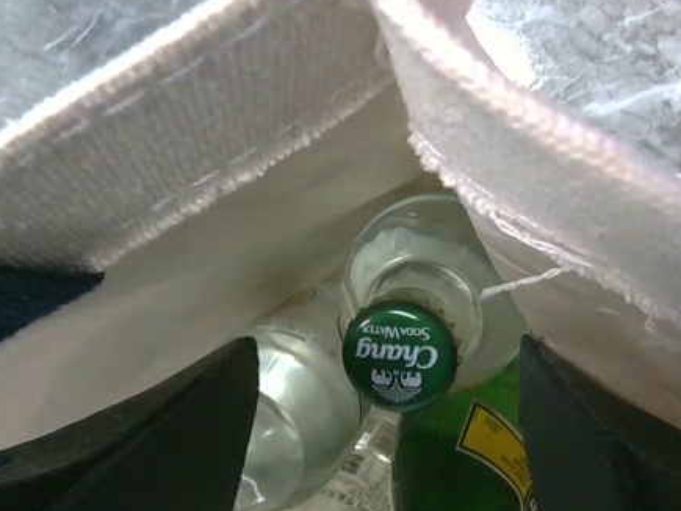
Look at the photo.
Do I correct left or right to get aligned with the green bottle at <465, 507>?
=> I'm going with right.
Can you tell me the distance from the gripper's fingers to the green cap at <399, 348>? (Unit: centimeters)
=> I estimate 1.1 centimeters.
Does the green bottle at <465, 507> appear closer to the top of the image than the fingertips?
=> No.
